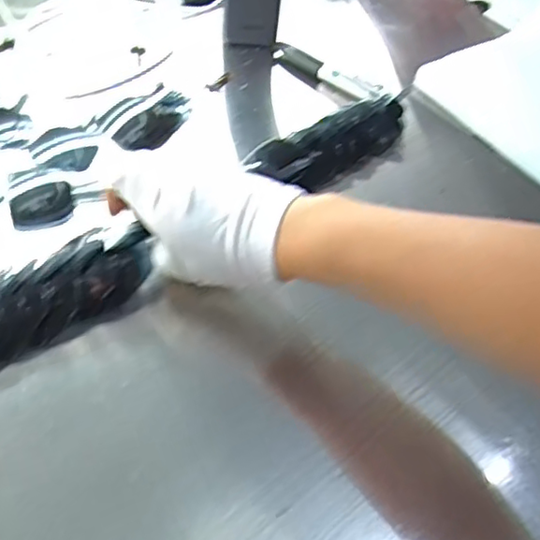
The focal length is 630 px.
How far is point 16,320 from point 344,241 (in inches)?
7.99

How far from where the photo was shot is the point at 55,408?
0.351m

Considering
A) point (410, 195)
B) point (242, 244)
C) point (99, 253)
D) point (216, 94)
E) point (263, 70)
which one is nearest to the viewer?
point (242, 244)

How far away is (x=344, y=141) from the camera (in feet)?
1.618

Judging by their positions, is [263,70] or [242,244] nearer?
[242,244]

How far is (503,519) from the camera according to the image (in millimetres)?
422

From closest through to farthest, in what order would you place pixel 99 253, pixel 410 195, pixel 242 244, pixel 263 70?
pixel 242 244, pixel 99 253, pixel 410 195, pixel 263 70

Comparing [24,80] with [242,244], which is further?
[24,80]

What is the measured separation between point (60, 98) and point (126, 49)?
89 millimetres

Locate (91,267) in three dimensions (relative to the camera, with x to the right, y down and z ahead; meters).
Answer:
(-0.111, -0.002, 0.390)

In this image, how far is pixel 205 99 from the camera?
1.759ft

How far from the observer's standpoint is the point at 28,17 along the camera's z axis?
551 millimetres

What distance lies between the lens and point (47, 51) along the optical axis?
54.1 centimetres

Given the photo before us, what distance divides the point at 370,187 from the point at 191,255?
0.642ft

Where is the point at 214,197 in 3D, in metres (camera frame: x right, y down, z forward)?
(-0.031, -0.041, 0.350)

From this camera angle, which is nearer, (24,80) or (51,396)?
(51,396)

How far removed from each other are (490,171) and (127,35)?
1.139 ft

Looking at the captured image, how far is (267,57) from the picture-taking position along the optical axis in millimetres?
596

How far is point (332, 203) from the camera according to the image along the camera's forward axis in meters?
0.327

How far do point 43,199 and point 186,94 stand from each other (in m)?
0.150

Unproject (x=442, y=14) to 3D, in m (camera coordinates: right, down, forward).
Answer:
(0.196, -0.291, 0.709)

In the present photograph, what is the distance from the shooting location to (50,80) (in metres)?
0.525

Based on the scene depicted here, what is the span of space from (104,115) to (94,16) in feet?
0.435
